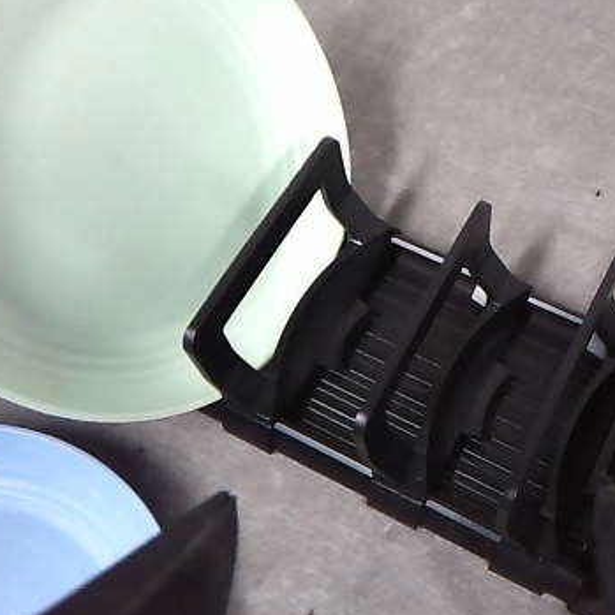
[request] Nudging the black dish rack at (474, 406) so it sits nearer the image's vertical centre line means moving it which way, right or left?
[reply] left
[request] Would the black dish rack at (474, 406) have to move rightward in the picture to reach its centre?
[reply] no
